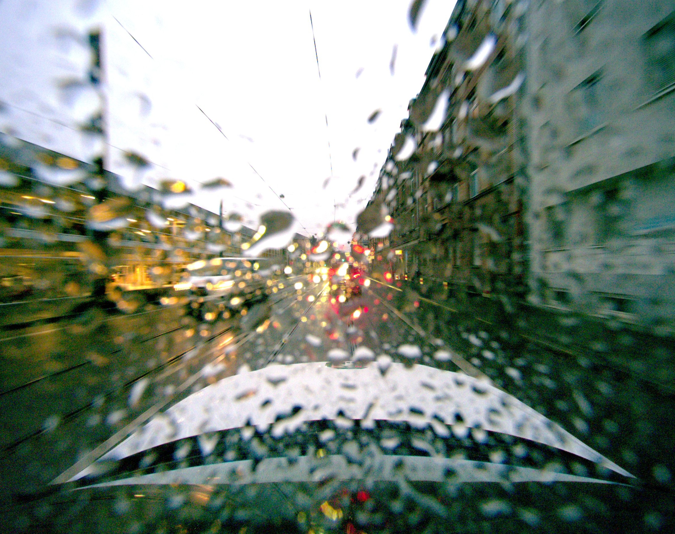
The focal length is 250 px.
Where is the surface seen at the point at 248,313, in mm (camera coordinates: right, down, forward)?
(-3179, 1600, 8597)

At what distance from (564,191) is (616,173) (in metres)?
1.34

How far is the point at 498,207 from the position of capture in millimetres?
11161

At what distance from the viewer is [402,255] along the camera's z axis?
91.8 ft

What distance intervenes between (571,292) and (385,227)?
100 ft

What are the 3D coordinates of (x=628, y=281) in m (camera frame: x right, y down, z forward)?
(6.90, 0.38, 6.08)

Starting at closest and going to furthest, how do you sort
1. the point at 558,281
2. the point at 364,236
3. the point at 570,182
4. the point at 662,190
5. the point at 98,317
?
the point at 662,190 < the point at 570,182 < the point at 558,281 < the point at 98,317 < the point at 364,236

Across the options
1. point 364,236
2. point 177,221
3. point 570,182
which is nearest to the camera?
point 570,182

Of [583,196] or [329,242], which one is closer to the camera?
[583,196]

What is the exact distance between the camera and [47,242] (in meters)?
12.3

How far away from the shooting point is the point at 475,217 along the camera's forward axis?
42.8 feet

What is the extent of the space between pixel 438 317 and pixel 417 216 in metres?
14.0

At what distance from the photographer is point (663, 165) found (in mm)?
5276

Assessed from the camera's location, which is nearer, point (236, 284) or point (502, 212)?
point (236, 284)

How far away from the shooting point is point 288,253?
63.1 meters

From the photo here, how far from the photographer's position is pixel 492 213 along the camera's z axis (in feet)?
38.1

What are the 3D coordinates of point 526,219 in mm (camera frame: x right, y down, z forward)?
(6849, -1702, 9407)

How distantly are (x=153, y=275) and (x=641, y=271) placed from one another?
23114 millimetres

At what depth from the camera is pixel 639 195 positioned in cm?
582

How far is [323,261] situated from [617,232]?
34.8ft

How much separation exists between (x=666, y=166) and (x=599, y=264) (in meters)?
2.49

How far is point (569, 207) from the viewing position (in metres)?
7.59

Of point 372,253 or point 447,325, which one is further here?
point 372,253
